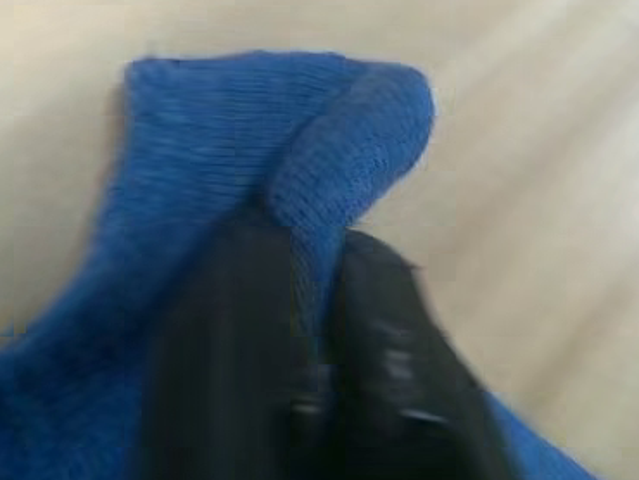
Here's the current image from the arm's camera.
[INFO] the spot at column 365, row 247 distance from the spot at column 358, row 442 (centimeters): 2.3
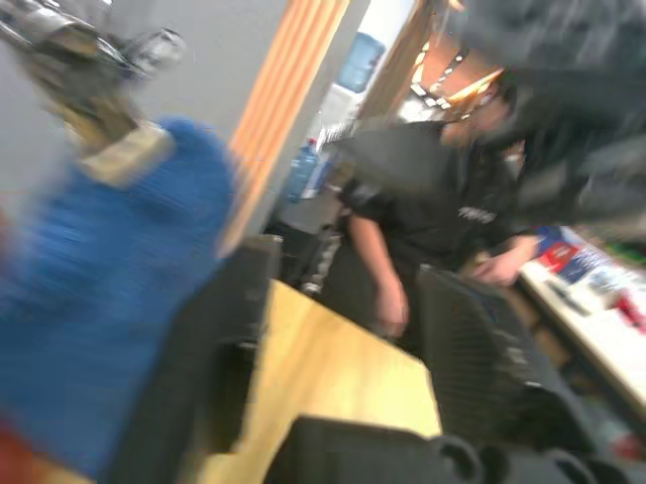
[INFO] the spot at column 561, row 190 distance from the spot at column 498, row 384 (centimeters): 9.7
